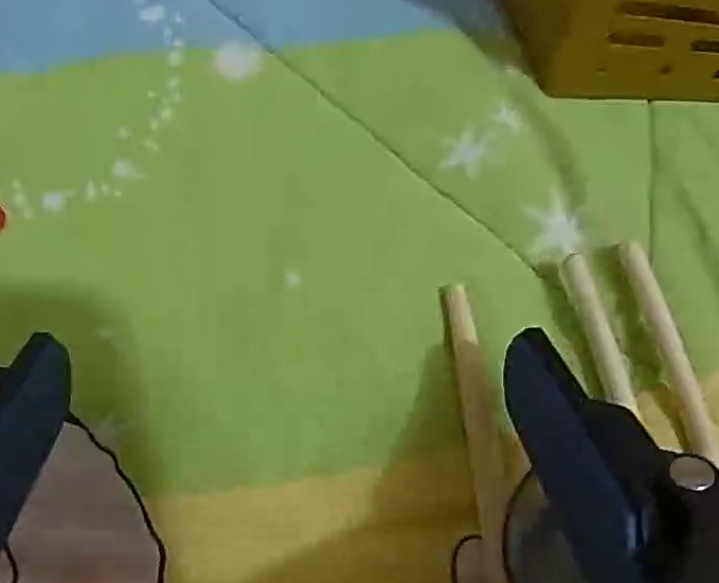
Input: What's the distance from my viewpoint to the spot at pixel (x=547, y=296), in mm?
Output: Around 145 millimetres.
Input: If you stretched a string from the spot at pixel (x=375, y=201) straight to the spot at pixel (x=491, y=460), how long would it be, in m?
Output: About 0.065 metres apart.
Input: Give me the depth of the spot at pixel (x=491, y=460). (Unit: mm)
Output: Close to 127 millimetres.
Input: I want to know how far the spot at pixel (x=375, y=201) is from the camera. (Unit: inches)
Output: The depth is 6.0 inches.
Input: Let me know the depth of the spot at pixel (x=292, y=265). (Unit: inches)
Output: It's roughly 5.6 inches from the lens.
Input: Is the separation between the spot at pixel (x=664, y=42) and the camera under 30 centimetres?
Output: yes
